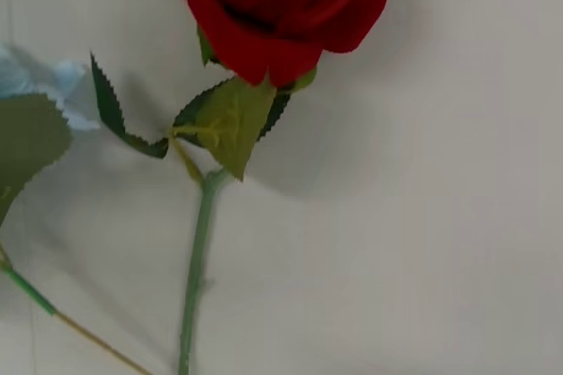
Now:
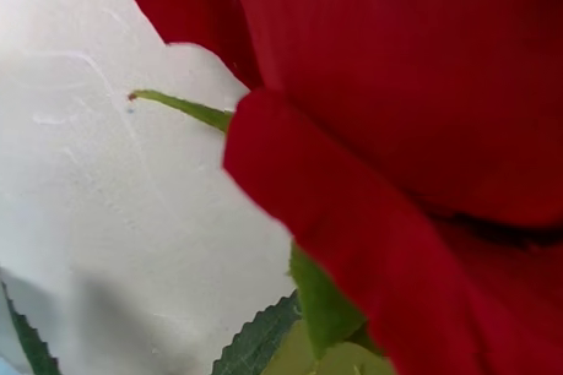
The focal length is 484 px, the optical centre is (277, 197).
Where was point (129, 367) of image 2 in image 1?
[142, 123]
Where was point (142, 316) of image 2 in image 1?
[151, 95]
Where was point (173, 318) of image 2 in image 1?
[165, 96]
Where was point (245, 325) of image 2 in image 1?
[198, 99]
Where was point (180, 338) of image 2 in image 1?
[168, 108]
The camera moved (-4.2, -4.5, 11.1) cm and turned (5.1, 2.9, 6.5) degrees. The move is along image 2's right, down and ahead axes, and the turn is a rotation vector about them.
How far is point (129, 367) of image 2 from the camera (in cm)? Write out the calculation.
Match in image 1: (142, 123)
Lens distortion: small
Without the rotation = (142, 123) rotated by (-5.1, -2.9, -6.5) degrees = (111, 183)
Parallax in y = 183 - 367 = -184 px
Pixels from centre = 183 - 197 = -14 px
Depth = (focal length * move down - pixels from centre * move ahead) / parallax = (484 * (-4.5) - (-14) * 11.1) / (-184) = (-2178 - (-155.4)) / (-184) = -2022.6 / (-184) = 11.0 cm
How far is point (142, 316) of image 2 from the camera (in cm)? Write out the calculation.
Match in image 1: (151, 95)
Lens distortion: small
Without the rotation = (151, 95) rotated by (-5.1, -2.9, -6.5) degrees = (118, 154)
Parallax in y = 154 - 316 = -162 px
Pixels from centre = 154 - 197 = -43 px
Depth = (focal length * move down - pixels from centre * move ahead) / parallax = (484 * (-4.5) - (-43) * 11.1) / (-162) = (-2178 - (-477.3)) / (-162) = -1700.7 / (-162) = 10.5 cm
